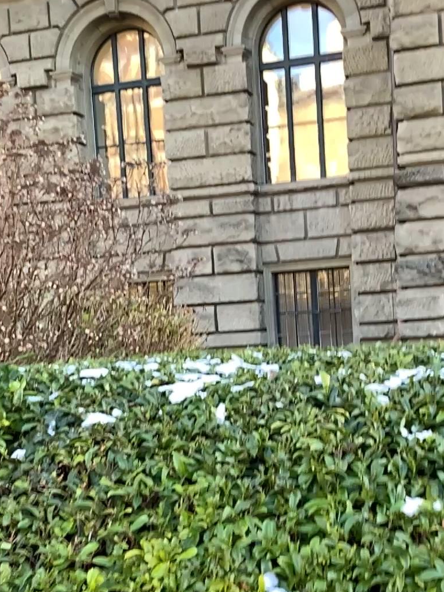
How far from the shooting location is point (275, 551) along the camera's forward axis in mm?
2380

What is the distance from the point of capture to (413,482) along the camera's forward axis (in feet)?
8.34

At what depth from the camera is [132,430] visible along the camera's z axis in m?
3.03

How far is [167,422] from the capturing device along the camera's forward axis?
302cm

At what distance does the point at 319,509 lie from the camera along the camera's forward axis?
2487 mm

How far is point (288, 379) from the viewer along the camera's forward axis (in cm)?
331

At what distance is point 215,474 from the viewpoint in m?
2.70

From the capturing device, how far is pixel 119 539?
255 cm
